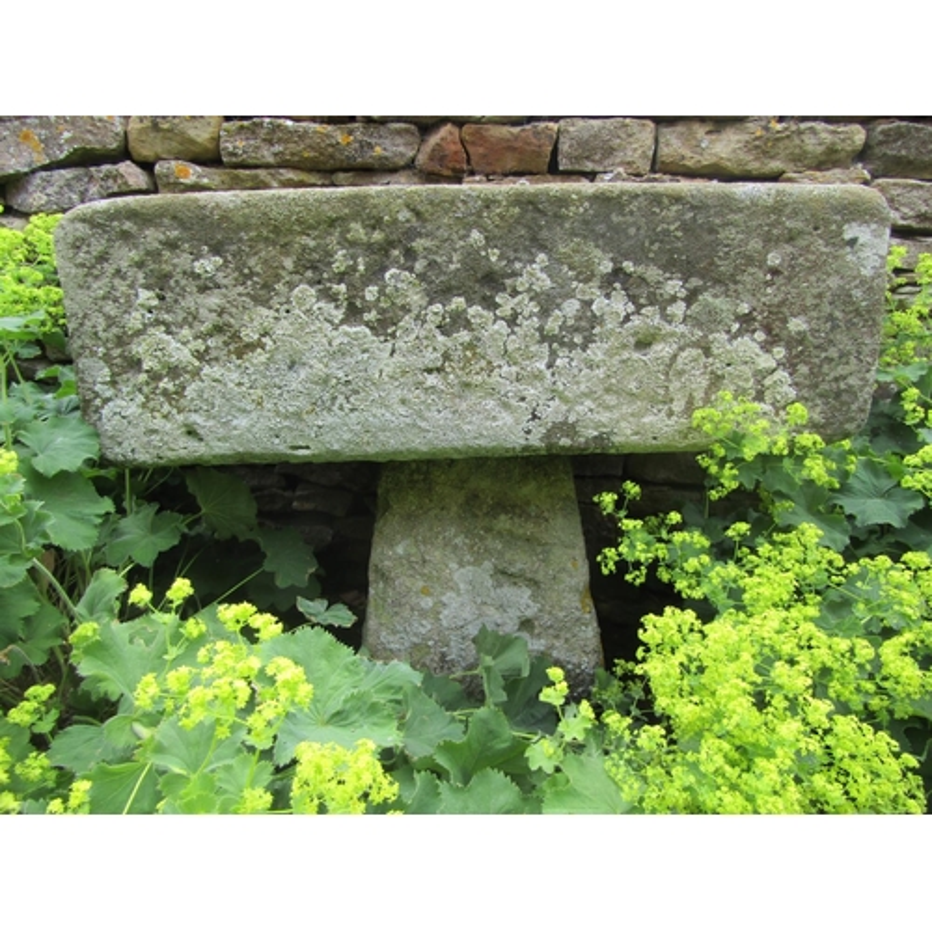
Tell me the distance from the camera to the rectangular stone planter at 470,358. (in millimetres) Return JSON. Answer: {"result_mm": 1060}
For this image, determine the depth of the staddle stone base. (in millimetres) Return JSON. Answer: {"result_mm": 1199}
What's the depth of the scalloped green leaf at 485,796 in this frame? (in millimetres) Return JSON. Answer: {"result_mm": 886}
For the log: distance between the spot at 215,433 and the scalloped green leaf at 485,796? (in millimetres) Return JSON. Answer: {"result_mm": 458}
